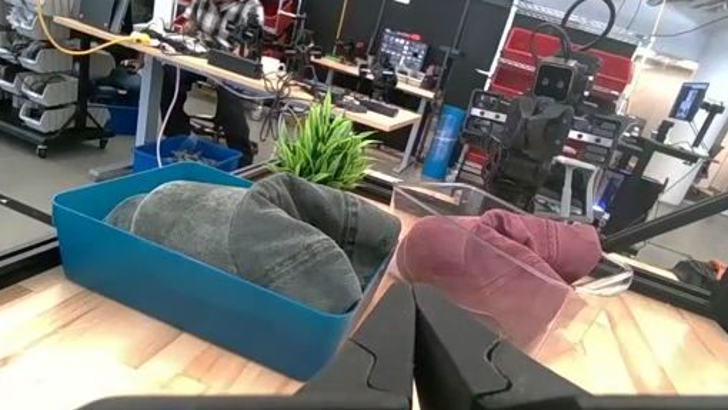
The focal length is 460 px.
Prompt: Please tell me how long the grey hat is. Give it in meters.
Response: 0.20 m.

Prompt: closest to cam between the blue tray at (219, 307) and the small green potted plant?
Response: The blue tray.

